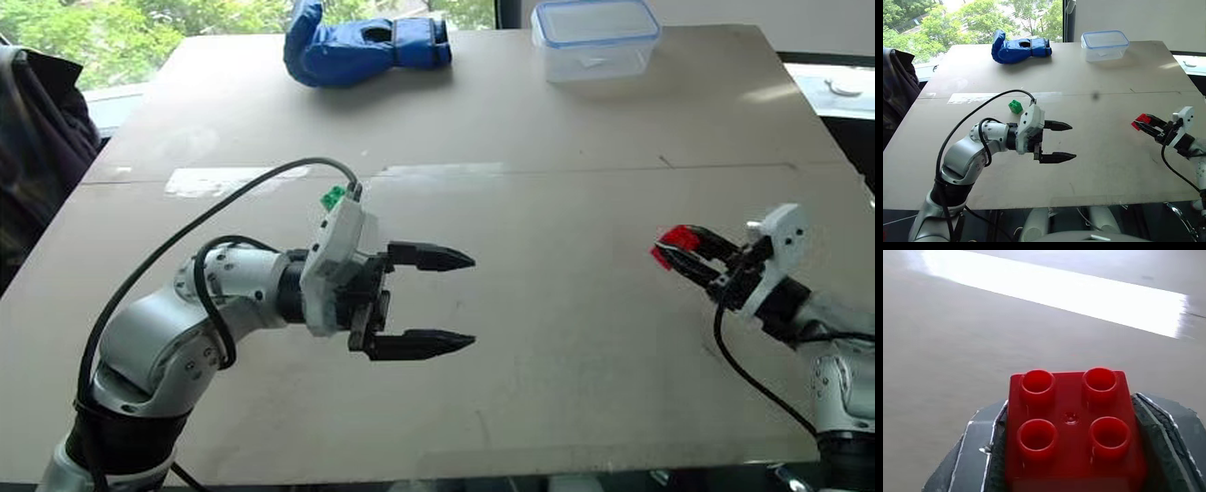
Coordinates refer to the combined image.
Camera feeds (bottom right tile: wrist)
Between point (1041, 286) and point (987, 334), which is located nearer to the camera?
point (987, 334)

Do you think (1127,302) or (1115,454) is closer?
(1115,454)

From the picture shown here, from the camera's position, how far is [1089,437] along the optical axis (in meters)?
0.073

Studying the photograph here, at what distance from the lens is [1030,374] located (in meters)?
0.084

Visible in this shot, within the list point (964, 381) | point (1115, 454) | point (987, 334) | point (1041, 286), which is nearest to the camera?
point (1115, 454)

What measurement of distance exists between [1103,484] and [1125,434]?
0.45 inches

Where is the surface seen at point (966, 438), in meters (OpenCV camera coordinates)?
(-0.016, 0.014, 0.072)

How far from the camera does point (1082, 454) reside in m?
0.074

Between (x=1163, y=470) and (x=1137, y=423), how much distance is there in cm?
1.6

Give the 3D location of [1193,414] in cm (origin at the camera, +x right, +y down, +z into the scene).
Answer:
(3.2, 0.9, 7.4)

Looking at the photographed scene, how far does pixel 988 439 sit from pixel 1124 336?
18.3 cm

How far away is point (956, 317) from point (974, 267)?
0.098 metres

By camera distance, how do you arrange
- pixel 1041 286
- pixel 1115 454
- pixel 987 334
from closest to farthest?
pixel 1115 454 → pixel 987 334 → pixel 1041 286

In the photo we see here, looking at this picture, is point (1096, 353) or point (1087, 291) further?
point (1087, 291)

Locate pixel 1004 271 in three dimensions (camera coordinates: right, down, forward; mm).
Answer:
(-40, -99, 344)

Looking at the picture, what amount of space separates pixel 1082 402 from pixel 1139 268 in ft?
0.859

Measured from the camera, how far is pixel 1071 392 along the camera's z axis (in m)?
0.085

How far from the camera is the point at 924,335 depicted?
0.890 ft

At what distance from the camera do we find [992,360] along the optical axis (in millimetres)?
236

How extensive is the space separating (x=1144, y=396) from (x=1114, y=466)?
21 millimetres

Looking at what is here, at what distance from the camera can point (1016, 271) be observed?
0.340m

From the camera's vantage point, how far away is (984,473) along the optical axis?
64mm

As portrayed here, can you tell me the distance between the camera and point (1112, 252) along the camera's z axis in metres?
0.344
